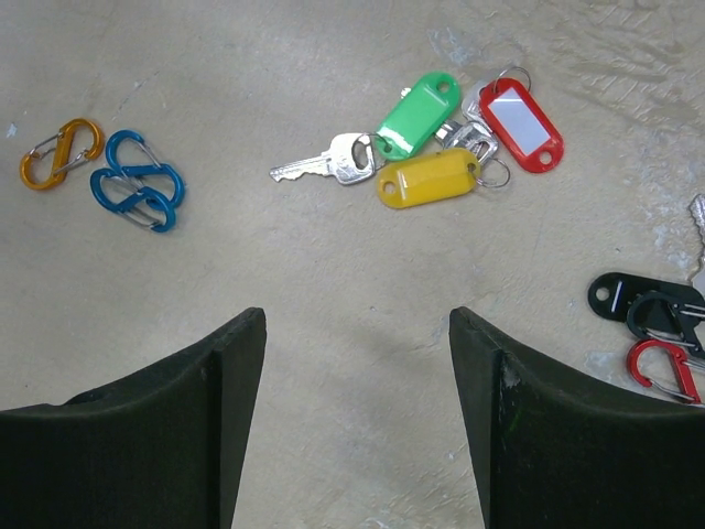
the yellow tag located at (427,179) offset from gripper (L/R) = right by 3.3 centimetres
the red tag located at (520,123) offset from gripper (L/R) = right by 7.6 centimetres
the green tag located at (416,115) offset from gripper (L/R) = right by 2.8 centimetres
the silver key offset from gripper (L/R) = left by 1.3 centimetres
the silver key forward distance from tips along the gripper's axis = 9.4 centimetres
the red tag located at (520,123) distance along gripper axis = 9.6 centimetres
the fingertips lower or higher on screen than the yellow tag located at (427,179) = lower
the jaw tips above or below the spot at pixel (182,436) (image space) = above
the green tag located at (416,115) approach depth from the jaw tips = 10.4 centimetres
